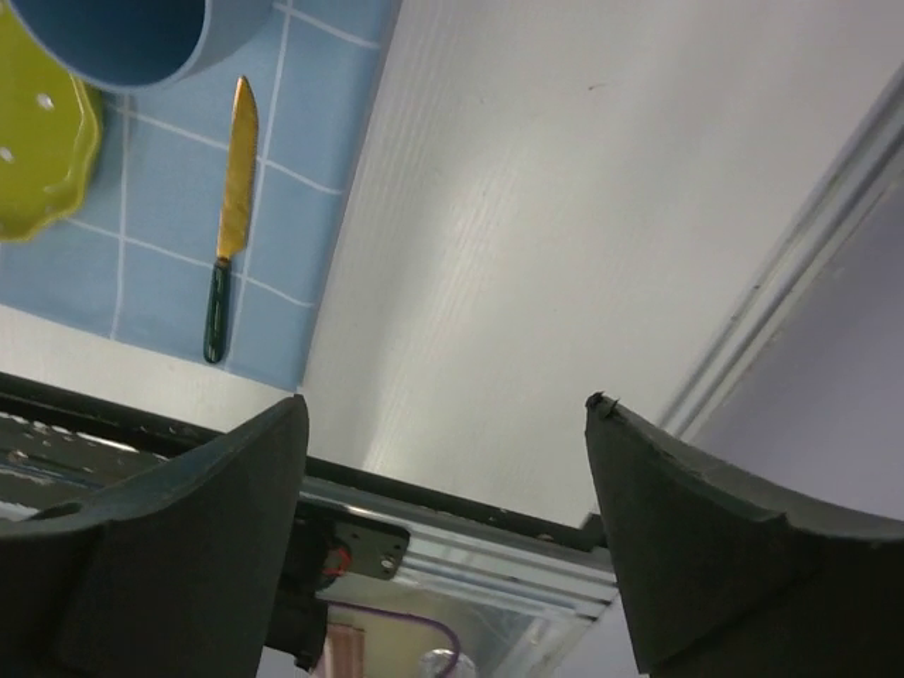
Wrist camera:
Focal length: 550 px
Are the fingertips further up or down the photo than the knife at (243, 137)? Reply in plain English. In the photo, the fingertips appear further down.
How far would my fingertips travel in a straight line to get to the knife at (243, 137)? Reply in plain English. About 249 millimeters straight-line.
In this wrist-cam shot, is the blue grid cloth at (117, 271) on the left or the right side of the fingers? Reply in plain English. Hmm, left.
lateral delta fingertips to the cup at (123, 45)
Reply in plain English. Roughly 136 millimeters to the left.
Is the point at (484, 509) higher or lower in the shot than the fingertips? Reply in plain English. In the shot, the point at (484, 509) appears lower than the fingertips.
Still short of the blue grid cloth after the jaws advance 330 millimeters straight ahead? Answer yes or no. no
